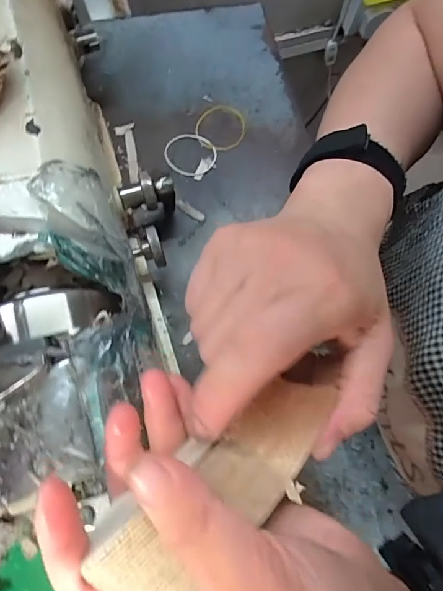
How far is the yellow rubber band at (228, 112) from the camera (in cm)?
44.1
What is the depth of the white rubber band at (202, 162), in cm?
43.1
